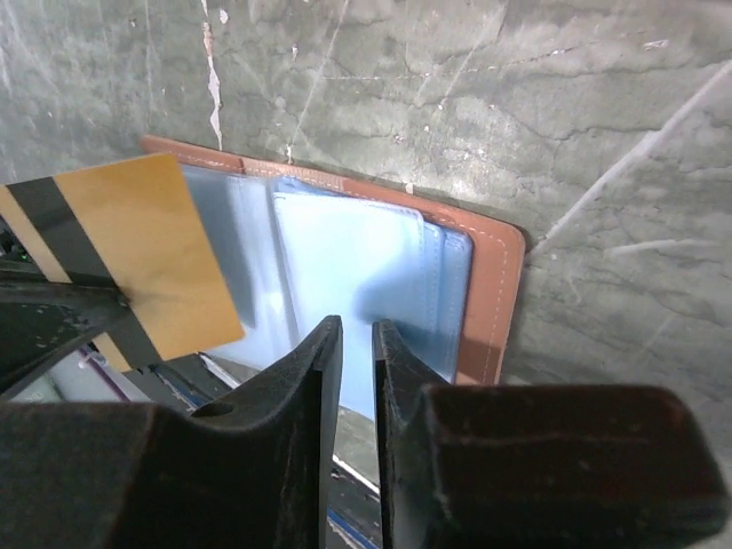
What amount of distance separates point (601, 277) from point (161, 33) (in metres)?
0.167

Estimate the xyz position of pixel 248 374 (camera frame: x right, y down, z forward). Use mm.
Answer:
(-72, 59, 255)

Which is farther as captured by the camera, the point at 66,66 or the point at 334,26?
the point at 66,66

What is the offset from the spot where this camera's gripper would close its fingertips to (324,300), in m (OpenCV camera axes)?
(-0.016, -0.006, 0.018)

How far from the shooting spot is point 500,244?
0.118 m

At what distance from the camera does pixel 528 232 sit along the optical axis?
11.3 cm

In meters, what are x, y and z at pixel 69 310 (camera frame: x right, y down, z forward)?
(-0.104, 0.013, 0.152)

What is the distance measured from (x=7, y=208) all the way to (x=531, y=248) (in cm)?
15.2

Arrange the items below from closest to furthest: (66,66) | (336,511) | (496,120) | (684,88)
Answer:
1. (684,88)
2. (496,120)
3. (66,66)
4. (336,511)

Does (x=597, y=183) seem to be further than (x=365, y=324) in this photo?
No

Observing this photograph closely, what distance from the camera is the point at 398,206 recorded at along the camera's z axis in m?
0.132

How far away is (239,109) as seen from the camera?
15.6 cm

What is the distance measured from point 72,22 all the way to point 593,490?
0.250 meters

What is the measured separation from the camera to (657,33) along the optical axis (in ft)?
0.264

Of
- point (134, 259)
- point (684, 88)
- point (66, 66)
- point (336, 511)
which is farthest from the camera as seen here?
point (336, 511)

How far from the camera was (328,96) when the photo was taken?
13.0 centimetres

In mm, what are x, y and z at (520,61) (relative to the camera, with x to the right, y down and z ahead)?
(31, -45, 96)

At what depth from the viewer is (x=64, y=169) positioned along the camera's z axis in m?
0.277

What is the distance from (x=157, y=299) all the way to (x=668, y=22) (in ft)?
0.549

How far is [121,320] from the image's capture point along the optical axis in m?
0.163

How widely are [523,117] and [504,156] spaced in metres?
0.010

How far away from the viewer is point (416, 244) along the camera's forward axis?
0.131 metres

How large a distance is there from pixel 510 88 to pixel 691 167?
40mm

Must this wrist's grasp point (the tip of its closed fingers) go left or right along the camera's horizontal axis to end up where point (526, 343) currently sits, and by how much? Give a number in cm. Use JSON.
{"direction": "right", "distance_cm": 4.7}

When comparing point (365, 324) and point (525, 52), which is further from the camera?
point (365, 324)

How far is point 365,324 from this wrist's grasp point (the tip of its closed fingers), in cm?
1.1

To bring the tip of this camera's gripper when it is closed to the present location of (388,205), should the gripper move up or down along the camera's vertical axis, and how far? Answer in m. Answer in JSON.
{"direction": "up", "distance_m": 0.036}
